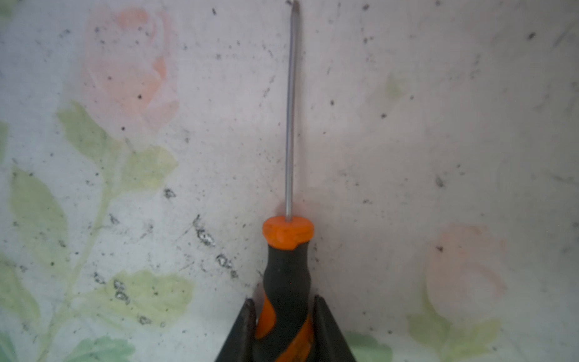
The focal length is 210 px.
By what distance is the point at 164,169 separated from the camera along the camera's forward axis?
0.087m

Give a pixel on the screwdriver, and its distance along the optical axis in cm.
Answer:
[287, 274], 7.8 cm

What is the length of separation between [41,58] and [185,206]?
0.078 metres

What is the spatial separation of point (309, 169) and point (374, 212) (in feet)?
0.102

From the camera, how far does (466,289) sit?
3.50 inches

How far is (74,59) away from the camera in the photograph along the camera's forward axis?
0.083m

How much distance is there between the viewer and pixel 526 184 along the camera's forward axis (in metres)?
0.082

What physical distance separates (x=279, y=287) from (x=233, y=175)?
0.045 metres

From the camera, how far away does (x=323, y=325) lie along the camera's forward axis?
2.80 inches

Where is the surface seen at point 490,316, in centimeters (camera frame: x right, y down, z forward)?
(8.6, 5.4, 9.0)

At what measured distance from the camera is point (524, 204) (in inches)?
3.27

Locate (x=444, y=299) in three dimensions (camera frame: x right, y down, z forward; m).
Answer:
(0.066, 0.048, 0.090)

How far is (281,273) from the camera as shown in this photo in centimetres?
7.8

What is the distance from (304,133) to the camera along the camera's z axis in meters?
0.083

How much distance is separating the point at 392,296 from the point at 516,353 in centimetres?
6.0
